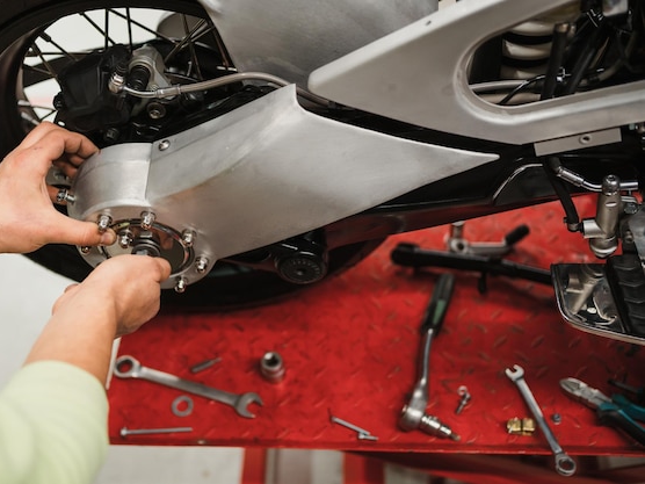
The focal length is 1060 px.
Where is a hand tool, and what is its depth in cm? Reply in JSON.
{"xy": [421, 388], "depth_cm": 142.7}
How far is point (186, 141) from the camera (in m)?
1.221
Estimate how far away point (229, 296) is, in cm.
154.8
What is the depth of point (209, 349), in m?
1.525
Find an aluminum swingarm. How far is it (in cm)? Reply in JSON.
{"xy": [249, 183], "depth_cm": 119.1}
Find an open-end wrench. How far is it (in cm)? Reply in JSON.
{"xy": [185, 385], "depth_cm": 147.2}
